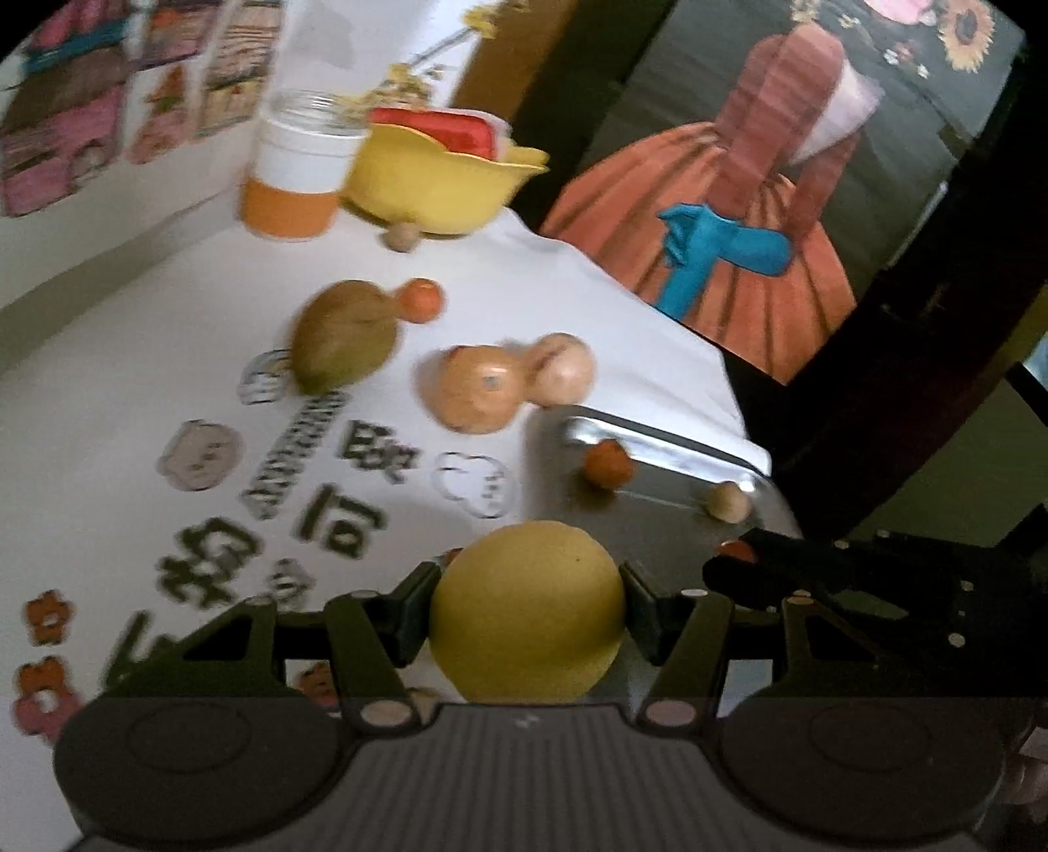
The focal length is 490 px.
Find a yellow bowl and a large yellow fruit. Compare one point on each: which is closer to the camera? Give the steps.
Yellow bowl: at (405, 175), depth ≈ 33.8 cm
Large yellow fruit: at (529, 607), depth ≈ 11.8 cm
Depths: 11.8 < 33.8
Closer: large yellow fruit
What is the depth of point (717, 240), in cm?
73.8
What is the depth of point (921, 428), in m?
0.663
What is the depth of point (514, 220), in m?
0.534
